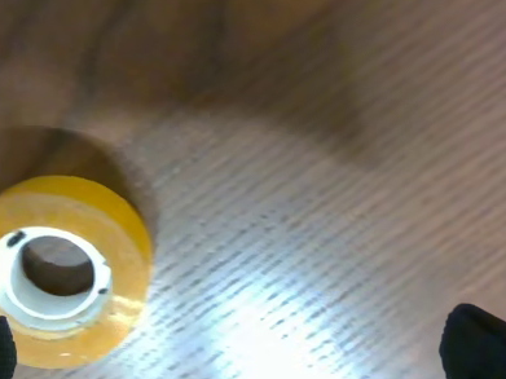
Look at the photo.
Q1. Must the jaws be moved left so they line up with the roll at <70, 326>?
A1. yes

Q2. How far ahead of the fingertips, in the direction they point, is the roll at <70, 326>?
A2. 2.4 cm

